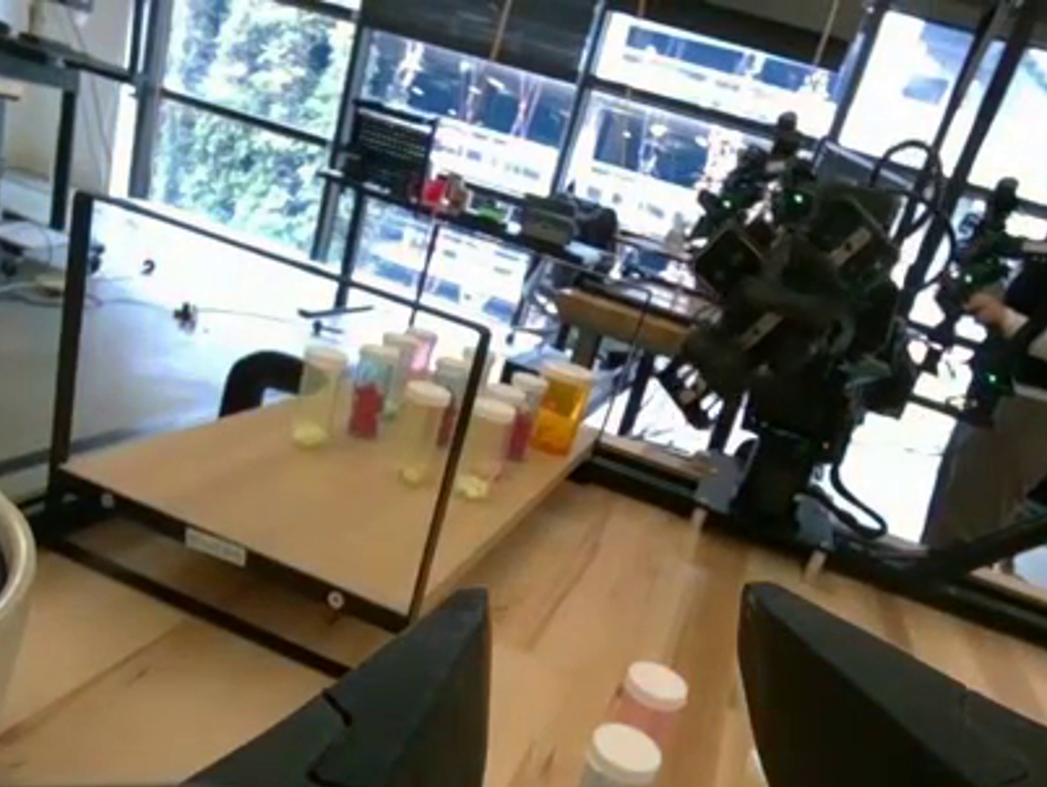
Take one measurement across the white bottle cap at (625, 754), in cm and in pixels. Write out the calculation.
True size ~ 2.6 cm
Endpoints: (591, 737), (656, 770)
Apparent size = sqrt((656 - 591)**2 + (770 - 737)**2) = 73 px
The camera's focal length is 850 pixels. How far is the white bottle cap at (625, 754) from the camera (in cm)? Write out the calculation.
Distance from the camera = focal length * true size / apparent size = 850 * 2.6 / 73 = 30.3 cm
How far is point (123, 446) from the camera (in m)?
0.464
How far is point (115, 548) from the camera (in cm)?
44.6
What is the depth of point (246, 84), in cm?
374.1
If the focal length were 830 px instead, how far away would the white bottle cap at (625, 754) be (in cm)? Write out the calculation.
Distance from the camera = focal length * true size / apparent size = 830 * 2.6 / 73 = 29.6 cm
